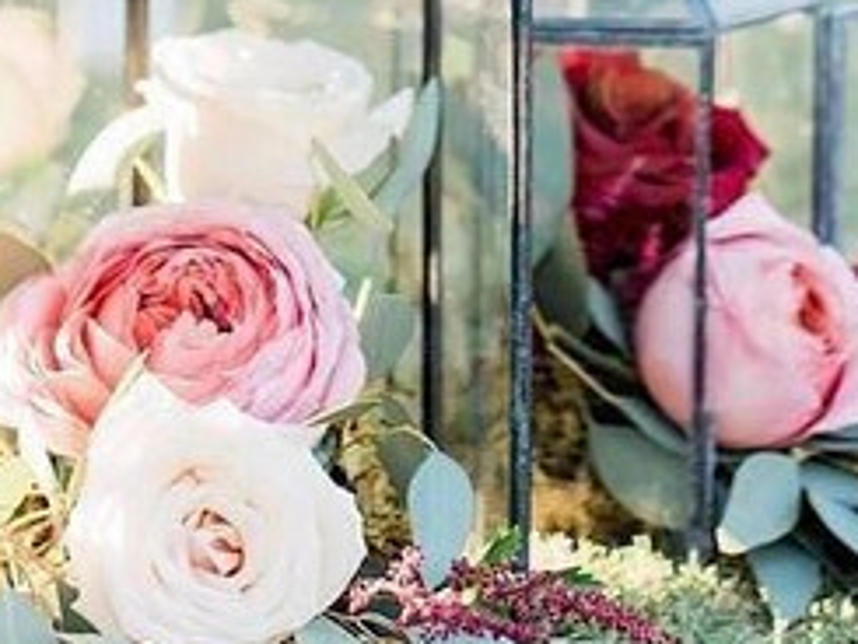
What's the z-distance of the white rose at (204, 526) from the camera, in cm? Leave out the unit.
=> 180.3
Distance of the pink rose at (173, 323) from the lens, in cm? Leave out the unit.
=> 184.6
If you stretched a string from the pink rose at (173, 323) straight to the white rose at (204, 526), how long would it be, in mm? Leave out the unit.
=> 70
